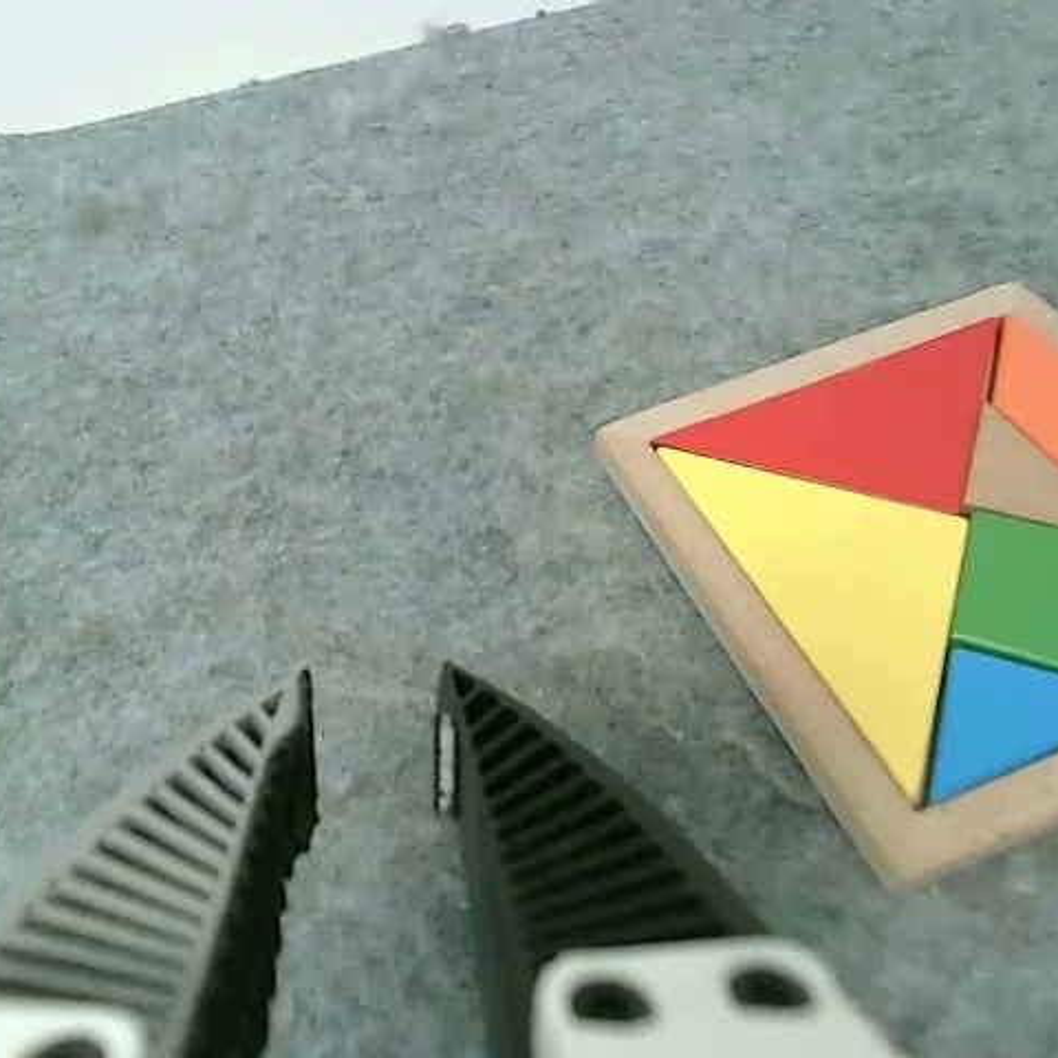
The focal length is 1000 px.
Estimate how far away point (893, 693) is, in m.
0.183
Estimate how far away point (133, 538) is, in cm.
22.7
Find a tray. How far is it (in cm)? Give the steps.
Location: (761, 662)
Endpoints: (841, 343), (1026, 838)
Size in the image = sqrt((1026 - 841)**2 + (838 - 343)**2) = 528 px
Actual size ~ 11.0 cm
Depth = focal length * actual size / size in the image = 1000 * 11.0 / 528 = 20.8 cm
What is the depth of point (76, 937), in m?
0.082
